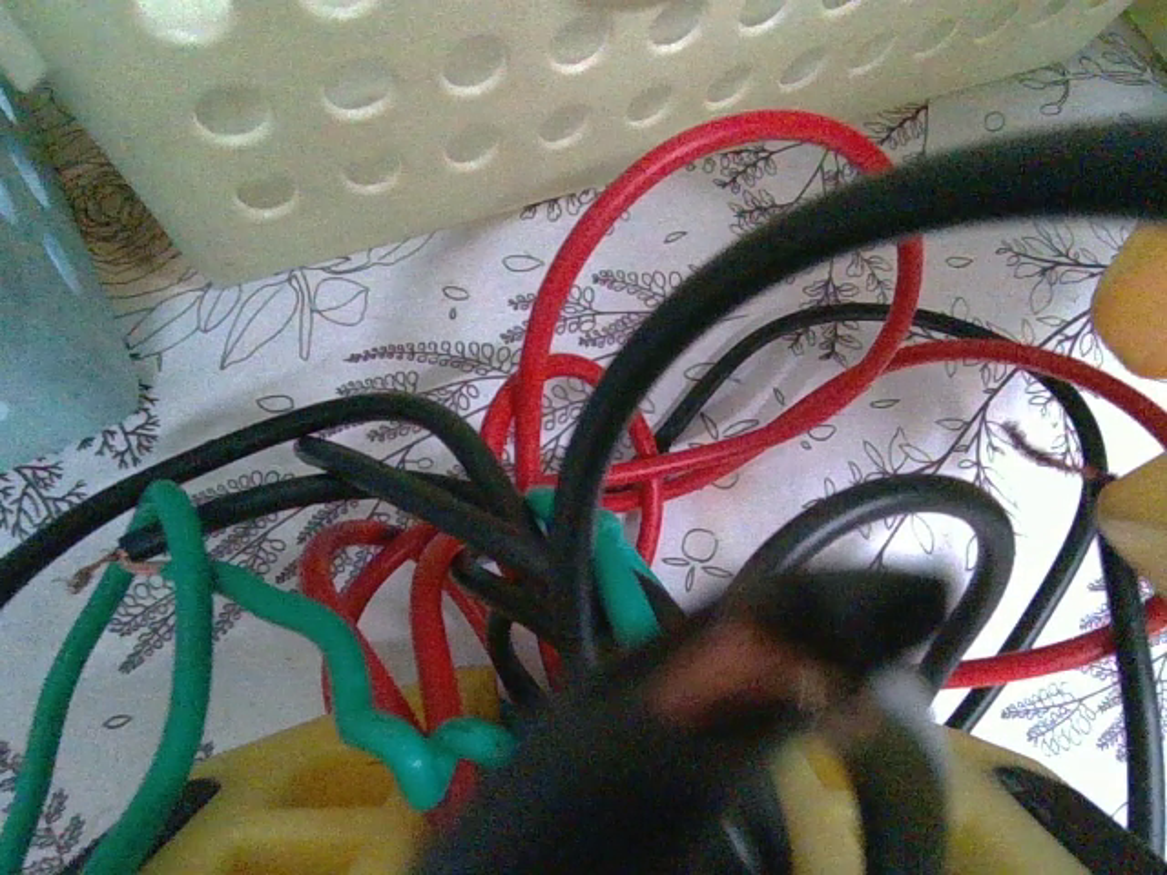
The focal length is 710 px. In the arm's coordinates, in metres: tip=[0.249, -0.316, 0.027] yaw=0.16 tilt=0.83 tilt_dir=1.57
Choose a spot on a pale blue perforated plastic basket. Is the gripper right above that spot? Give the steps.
Pale blue perforated plastic basket: at (66, 374)
Where the gripper would land: (589, 699)
Gap right in the picture ≈ -0.069 m
Gap up in the picture ≈ 0.038 m
Picture right, in the arm's axes = (cos(yaw), sin(yaw)) = (cos(0.16), sin(0.16)) = (0.987, 0.159)
Picture up, in the arm's axes = (-sin(yaw), cos(yaw)) = (-0.159, 0.987)
Move = gap right × picture right + gap up × picture up = -0.069 × (0.987, 0.159) + 0.038 × (-0.159, 0.987) = (-0.074, 0.027) m
Goal = tip + move = (0.249, -0.316) + (-0.074, 0.027) = (0.175, -0.289) m
Length of the move = √((-0.074)² + 0.027²) = 0.079 m
Lined up (within 0.02 m)? 0.079 ≥ 0.02, so no
